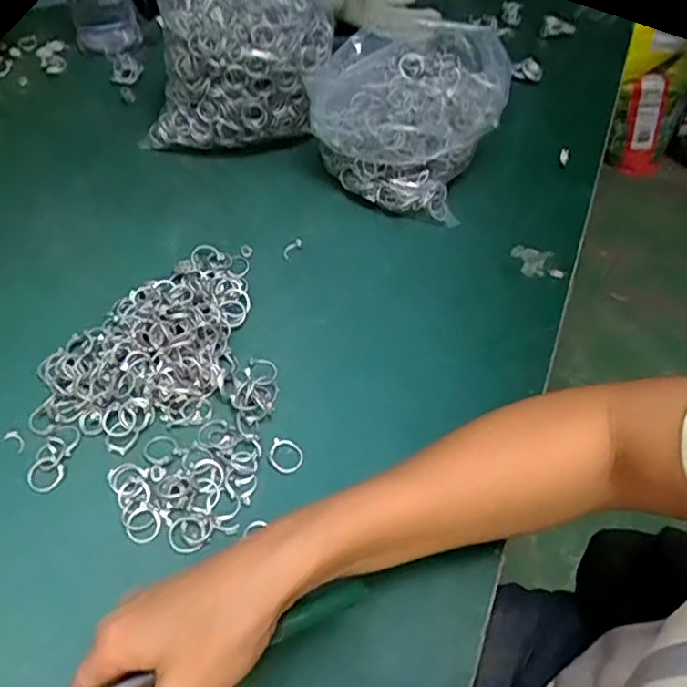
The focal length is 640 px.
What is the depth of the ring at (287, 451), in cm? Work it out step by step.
Edge pixels: (285, 438), (285, 474)
True size: about 2.5 cm
Size in pixels = 474 - 438 = 36 px
Depth = focal length * true size / size in pixels = 640 * 2.5 / 36 = 44.4 cm
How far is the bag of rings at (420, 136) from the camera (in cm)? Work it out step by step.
Edge pixels: (304, 84), (510, 84)
True size: about 18.0 cm
Size in pixels = 510 - 304 = 206 px
Depth = focal length * true size / size in pixels = 640 * 18.0 / 206 = 55.9 cm
